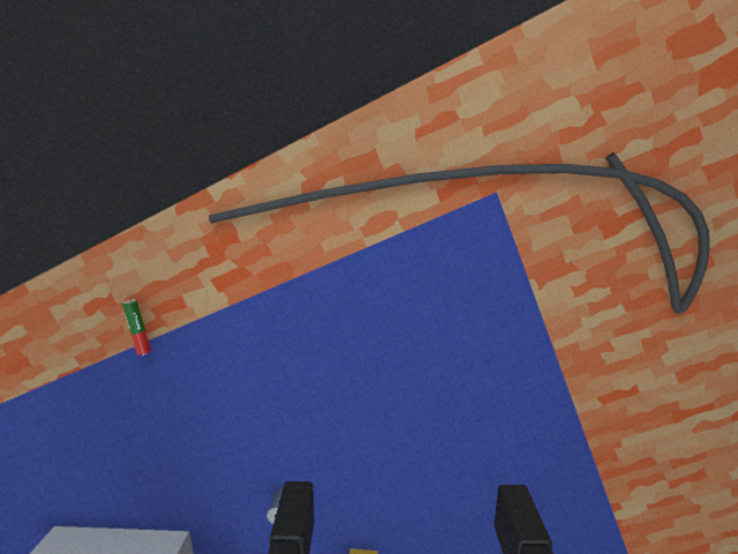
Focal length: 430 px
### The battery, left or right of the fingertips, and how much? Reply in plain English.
7.6 in to the left, roughly.

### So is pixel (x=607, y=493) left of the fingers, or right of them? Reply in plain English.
Right, judging by the image.

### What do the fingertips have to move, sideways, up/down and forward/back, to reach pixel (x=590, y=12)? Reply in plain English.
About 4.8 in to the right, 7.1 in up and 7.6 in forward.

